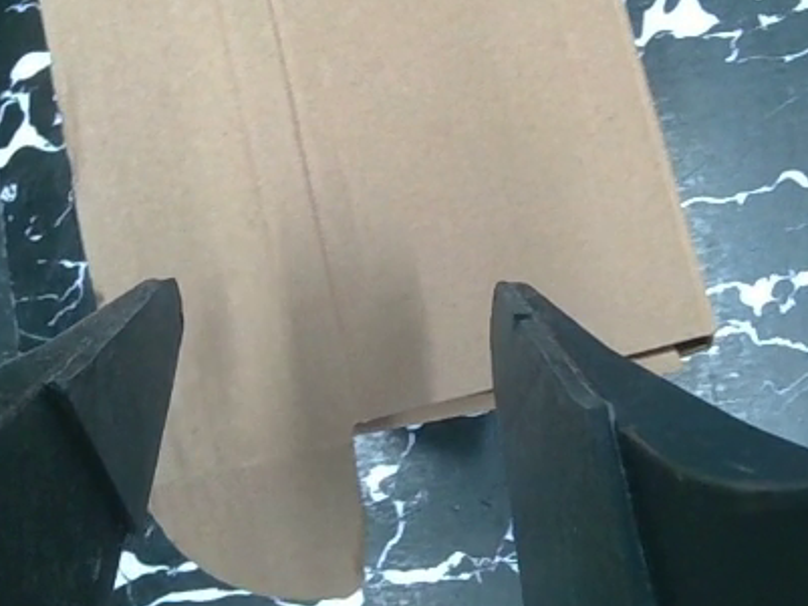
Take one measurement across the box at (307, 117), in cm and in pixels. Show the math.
True span ~ 13.8 cm
Edges: (74, 177), (629, 35)
Span in the image = sqrt((629 - 74)**2 + (177 - 35)**2) = 573 px
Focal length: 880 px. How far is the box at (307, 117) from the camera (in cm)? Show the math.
Distance = focal length * true span / span in the image = 880 * 13.8 / 573 = 21.2 cm
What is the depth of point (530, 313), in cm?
12.3
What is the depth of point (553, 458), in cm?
10.0
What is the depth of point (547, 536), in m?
0.103
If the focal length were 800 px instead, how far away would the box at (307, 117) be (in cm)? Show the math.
Distance = focal length * true span / span in the image = 800 * 13.8 / 573 = 19.3 cm
